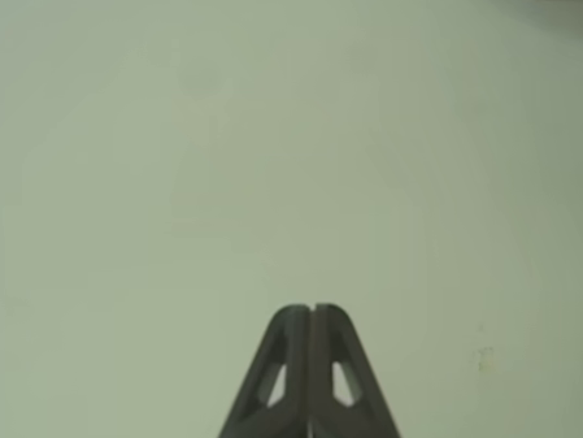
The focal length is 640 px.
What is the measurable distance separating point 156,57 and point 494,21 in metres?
0.293

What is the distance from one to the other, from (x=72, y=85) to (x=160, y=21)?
0.091 meters

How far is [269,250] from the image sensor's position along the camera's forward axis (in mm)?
619

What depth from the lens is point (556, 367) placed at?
693 mm

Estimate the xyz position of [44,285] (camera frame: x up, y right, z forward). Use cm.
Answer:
(-6.3, -23.0, 60.9)

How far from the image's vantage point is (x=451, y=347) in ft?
2.205

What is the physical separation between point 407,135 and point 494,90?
0.294ft

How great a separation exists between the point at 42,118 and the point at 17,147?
3.3 centimetres

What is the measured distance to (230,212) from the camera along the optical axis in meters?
0.605

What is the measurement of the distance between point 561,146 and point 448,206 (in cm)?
12.3

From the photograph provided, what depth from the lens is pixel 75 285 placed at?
61.2 cm

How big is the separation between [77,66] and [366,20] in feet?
0.800

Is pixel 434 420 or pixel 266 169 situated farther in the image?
pixel 434 420

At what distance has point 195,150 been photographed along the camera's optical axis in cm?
58.4

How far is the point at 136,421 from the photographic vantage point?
66.4 cm

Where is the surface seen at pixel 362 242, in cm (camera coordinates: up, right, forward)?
(-2.3, 7.1, 62.6)

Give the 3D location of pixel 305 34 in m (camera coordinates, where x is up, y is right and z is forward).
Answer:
(0.154, 0.013, 0.562)

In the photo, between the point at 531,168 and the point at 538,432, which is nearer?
the point at 531,168

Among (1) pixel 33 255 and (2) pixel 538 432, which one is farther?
(2) pixel 538 432

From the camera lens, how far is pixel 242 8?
1.811 ft

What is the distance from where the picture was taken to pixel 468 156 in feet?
1.998
